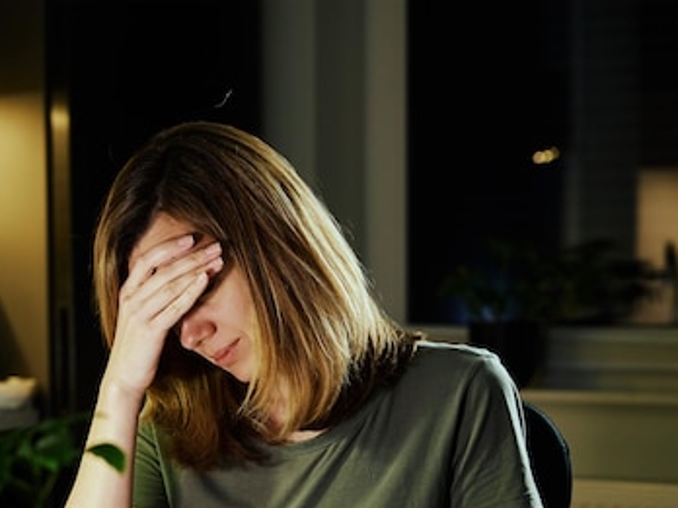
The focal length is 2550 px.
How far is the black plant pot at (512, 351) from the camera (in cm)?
433.1
